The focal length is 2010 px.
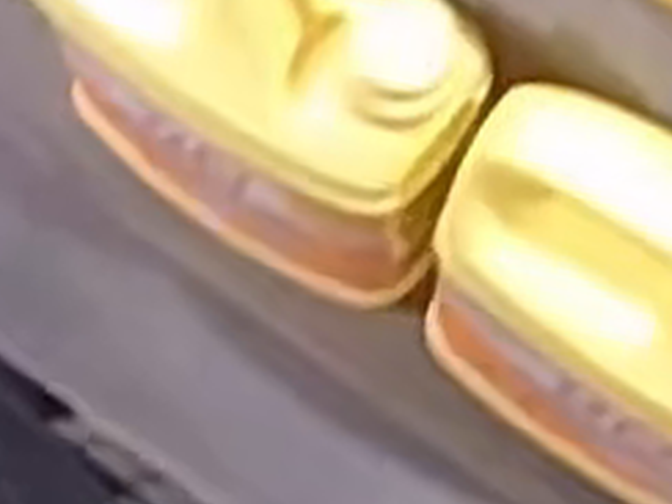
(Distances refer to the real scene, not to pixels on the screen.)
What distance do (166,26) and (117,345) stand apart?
19.5 centimetres

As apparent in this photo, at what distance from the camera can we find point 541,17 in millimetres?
599

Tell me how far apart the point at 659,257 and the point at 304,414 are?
229mm

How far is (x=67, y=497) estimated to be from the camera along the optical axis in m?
1.554

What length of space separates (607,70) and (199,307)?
0.682 ft

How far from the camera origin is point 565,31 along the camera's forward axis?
0.598 metres

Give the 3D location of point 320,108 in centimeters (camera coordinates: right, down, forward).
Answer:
(-0.4, -4.1, 57.1)

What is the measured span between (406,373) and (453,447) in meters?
0.032

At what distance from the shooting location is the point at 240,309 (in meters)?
0.741

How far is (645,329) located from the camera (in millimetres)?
550

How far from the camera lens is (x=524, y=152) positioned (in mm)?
548

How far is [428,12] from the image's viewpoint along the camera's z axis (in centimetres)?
53.8

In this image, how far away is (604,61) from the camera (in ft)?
1.959

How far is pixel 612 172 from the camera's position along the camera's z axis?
1.775 feet

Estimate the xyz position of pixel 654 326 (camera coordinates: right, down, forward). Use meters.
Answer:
(0.086, 0.020, 0.549)

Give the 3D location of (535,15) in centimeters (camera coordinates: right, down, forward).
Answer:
(6.0, -7.1, 60.0)

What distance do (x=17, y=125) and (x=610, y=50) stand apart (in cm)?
26.9

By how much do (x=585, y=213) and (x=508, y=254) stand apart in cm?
3.0
